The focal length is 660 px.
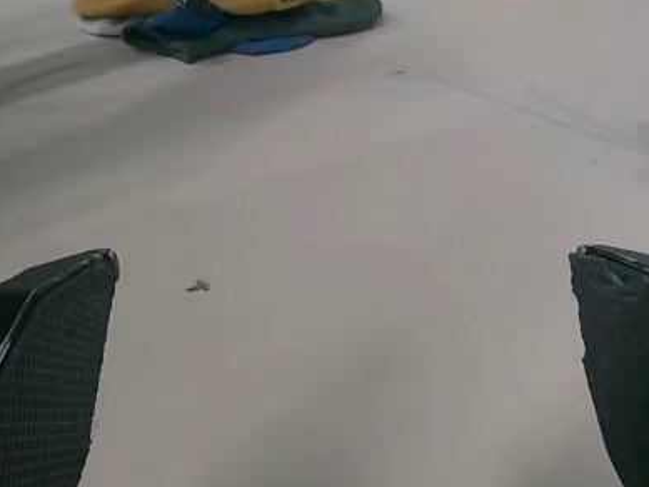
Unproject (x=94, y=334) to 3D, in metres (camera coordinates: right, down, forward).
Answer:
(-0.032, 0.013, 0.090)

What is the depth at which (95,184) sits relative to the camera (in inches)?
11.36

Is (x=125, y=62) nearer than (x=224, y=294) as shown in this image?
No

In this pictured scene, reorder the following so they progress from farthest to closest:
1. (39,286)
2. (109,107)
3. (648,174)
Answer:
(109,107) → (648,174) → (39,286)

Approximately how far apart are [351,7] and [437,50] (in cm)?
8.0

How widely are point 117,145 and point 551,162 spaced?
0.205m

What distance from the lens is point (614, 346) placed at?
89 millimetres

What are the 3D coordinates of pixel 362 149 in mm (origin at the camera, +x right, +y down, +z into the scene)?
(17, -44, 308)

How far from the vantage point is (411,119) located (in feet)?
1.087

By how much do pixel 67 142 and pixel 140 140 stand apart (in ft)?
0.126

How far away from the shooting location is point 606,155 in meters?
0.298

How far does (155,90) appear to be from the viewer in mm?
375

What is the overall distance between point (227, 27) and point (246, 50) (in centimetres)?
2.1

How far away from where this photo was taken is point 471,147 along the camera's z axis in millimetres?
307

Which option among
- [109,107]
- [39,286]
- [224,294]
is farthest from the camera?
[109,107]

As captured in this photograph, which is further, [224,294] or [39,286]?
[224,294]

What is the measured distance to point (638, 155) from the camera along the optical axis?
0.298m

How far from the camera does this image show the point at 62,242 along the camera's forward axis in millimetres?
253

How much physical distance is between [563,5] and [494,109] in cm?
19.5

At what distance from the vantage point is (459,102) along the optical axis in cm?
34.6

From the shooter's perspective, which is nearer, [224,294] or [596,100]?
[224,294]

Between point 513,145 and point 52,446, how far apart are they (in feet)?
0.889

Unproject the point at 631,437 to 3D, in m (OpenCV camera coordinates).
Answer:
(0.038, 0.024, 0.084)
